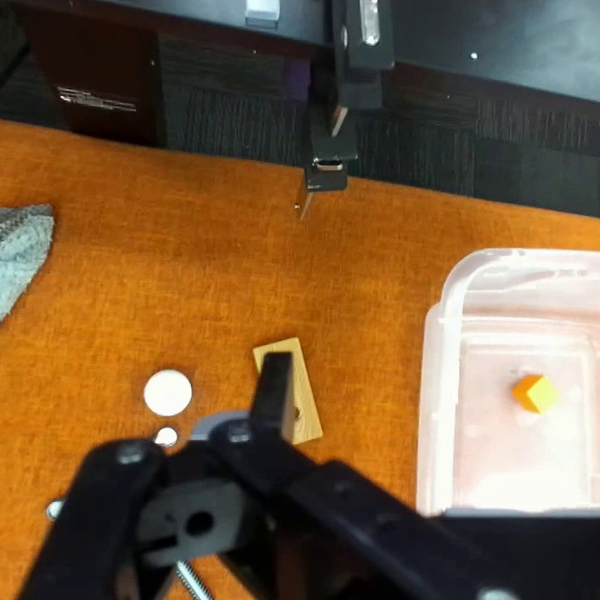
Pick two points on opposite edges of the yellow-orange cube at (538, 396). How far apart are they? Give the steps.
Real span ≈ 3.6 cm
Edge pixels: (521, 377), (548, 408)
Span in the image = √((548 - 521)² + (408 - 377)²) = 41 px
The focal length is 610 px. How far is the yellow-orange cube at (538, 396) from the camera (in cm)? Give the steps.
Depth = focal length · real span / span in the image = 610 · 3.6 / 41 = 53.6 cm
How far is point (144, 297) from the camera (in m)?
0.506
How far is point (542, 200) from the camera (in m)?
1.111
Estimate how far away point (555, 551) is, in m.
0.089
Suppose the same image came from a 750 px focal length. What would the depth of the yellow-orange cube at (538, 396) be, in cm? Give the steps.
Depth = focal length · real span / span in the image = 750 · 3.6 / 41 = 65.9 cm
